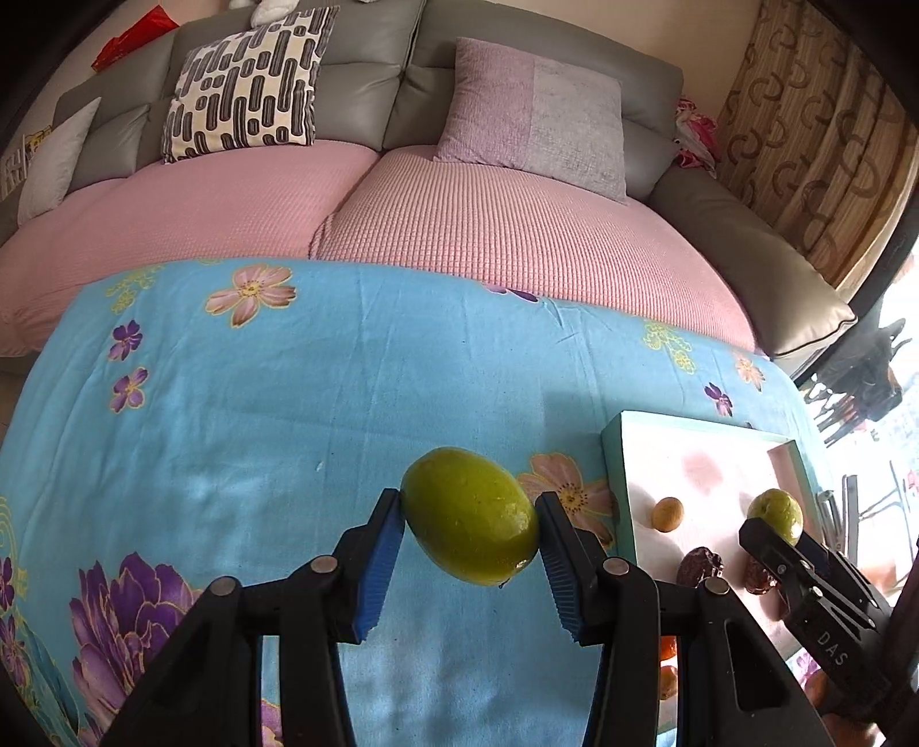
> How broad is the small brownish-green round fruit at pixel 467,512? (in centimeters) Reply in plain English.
Around 3.6 cm across.
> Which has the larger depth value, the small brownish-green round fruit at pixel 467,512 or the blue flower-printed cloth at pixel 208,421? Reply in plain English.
I think the blue flower-printed cloth.
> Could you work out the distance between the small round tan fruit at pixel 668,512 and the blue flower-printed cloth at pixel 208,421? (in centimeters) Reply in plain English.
Just about 32.7 cm.
